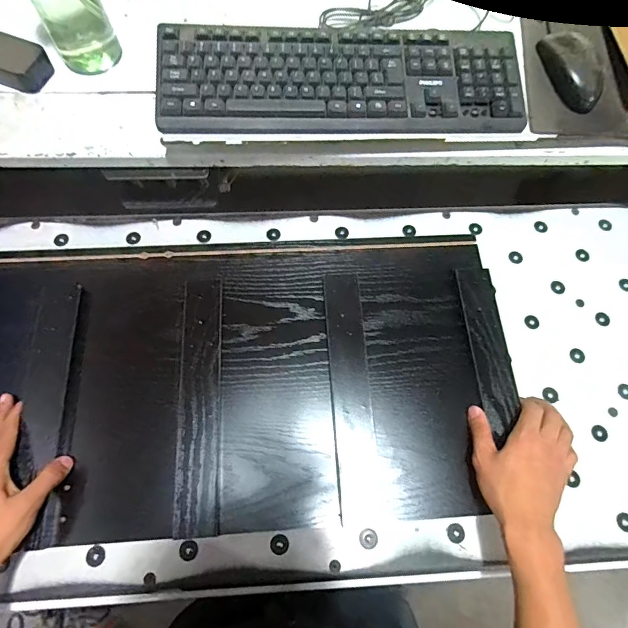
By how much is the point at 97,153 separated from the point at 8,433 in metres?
0.334

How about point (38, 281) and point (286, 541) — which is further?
point (38, 281)

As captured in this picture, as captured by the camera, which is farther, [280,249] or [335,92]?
[280,249]

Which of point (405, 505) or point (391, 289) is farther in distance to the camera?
point (391, 289)

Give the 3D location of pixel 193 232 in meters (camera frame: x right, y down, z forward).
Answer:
(-0.173, -0.118, 0.607)

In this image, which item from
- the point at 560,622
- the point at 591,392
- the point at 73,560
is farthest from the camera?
the point at 591,392

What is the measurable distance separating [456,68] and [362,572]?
59.8cm

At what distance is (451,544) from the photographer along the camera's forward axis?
477mm

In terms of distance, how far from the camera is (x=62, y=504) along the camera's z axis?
0.460 m

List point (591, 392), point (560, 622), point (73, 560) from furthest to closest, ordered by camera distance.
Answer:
1. point (591, 392)
2. point (73, 560)
3. point (560, 622)

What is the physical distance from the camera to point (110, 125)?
0.517 metres

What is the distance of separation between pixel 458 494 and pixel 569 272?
13.90 inches

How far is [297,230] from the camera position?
61.3cm

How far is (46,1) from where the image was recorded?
49.8cm

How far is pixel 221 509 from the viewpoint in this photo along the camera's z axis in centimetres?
45.6

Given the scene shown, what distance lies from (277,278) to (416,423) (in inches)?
10.05

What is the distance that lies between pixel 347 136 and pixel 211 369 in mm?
323

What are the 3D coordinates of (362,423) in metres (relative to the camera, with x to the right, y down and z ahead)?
(0.057, 0.128, 0.493)

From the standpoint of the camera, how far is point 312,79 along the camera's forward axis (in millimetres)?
494

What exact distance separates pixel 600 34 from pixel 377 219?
1.158 ft

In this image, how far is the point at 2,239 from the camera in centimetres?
58.9

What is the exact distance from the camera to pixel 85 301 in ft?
1.754

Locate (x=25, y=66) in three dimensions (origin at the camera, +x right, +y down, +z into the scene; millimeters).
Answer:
(-346, -297, 505)
